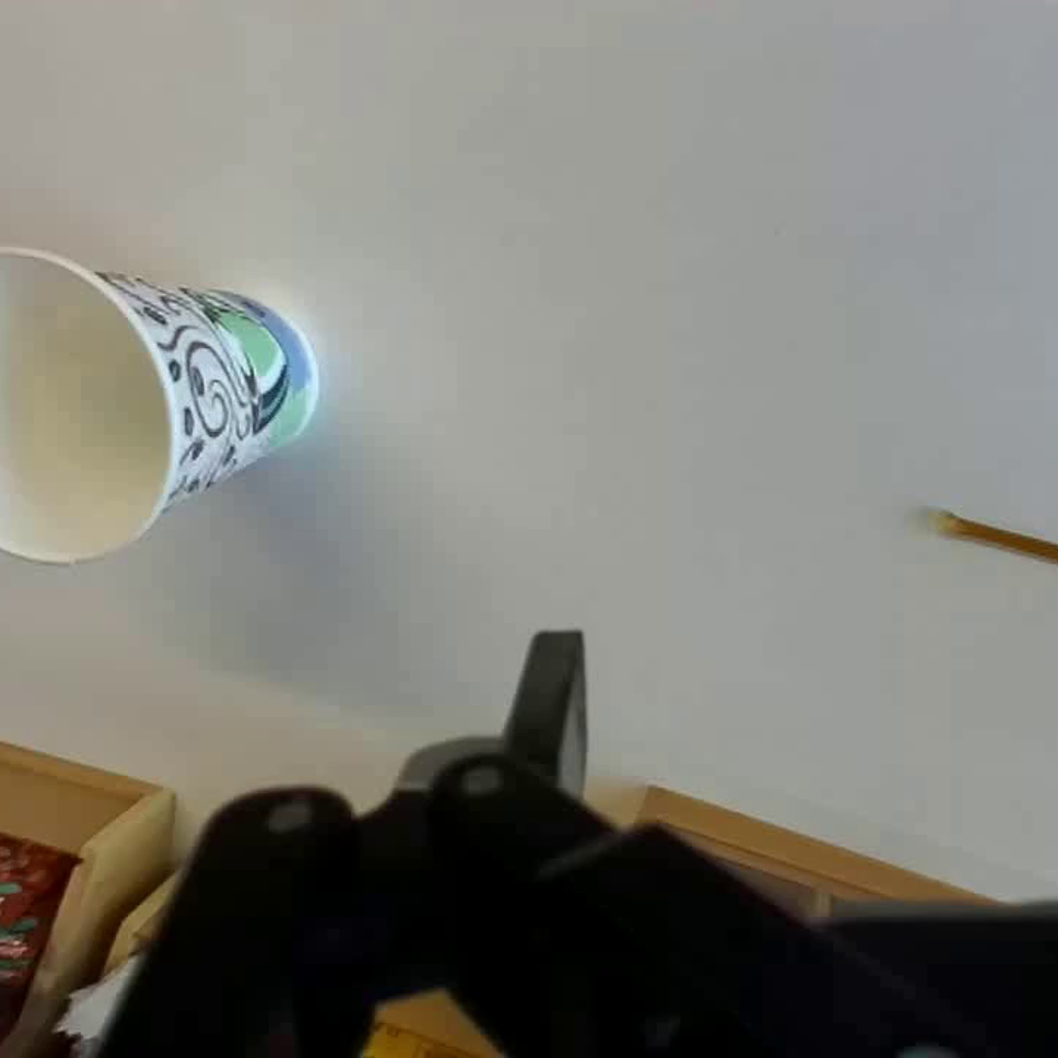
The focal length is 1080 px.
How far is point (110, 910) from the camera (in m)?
0.43
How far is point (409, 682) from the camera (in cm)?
43.4
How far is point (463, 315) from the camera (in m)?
0.39
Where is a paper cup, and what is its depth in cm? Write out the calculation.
Pixel: (97, 387)
Edges: (64, 561), (125, 275)
Span in pixels = sqrt((125 - 64)**2 + (561 - 275)**2) = 292 px
Actual span ~ 8.6 cm
Depth = focal length * actual span / span in pixels = 1080 * 8.6 / 292 = 31.8 cm
